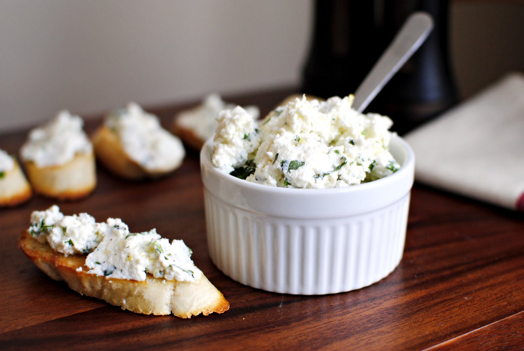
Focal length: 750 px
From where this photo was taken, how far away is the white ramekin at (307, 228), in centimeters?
Close to 30.8cm.

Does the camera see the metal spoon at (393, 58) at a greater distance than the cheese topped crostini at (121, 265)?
Yes

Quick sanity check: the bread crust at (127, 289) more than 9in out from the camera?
Yes

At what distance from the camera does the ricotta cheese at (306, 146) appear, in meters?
Roughly 0.304m from the viewpoint.

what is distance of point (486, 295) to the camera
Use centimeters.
Close to 32.1cm.

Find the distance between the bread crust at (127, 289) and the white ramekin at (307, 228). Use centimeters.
Best guess: 7.7cm.

